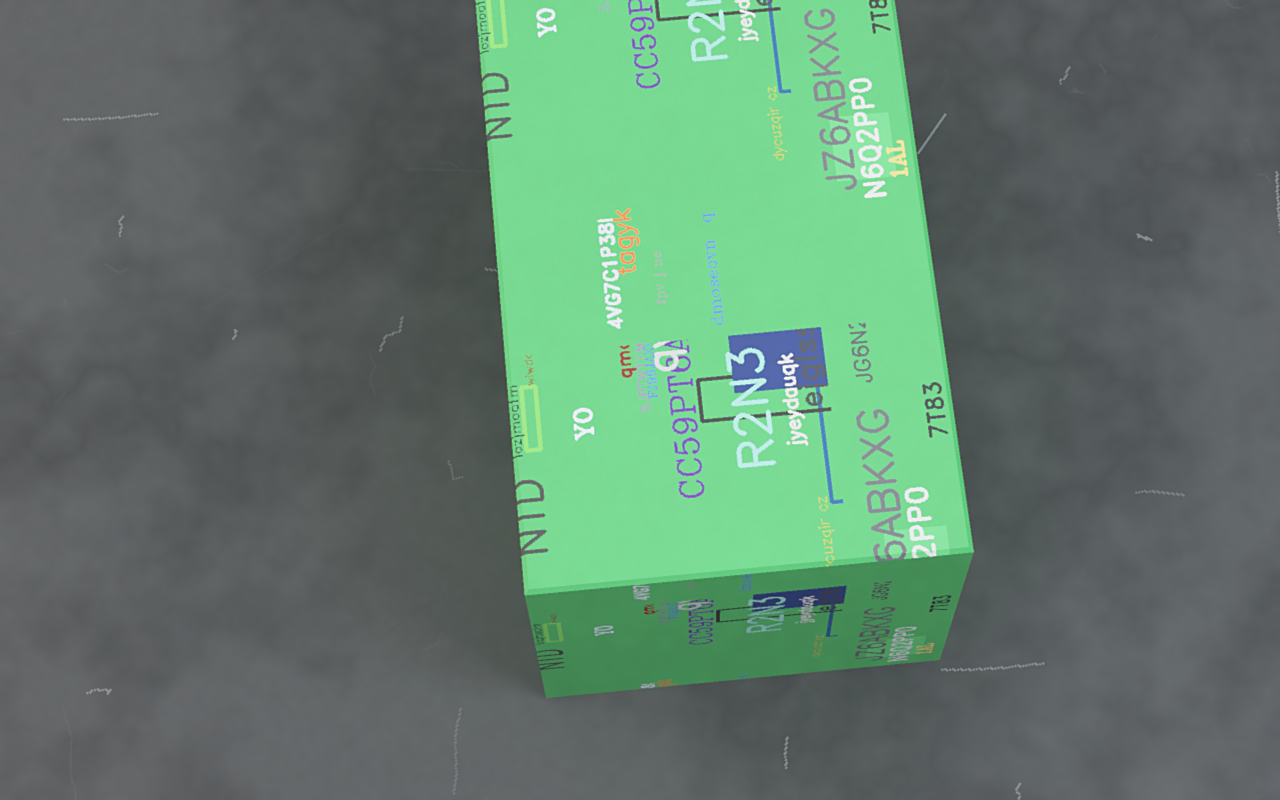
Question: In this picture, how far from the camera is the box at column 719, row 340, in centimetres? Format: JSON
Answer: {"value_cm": 48.6}

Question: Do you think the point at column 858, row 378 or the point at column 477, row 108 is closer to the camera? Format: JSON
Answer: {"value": "point at column 858, row 378"}

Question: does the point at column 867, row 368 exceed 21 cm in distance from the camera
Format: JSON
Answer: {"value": true}

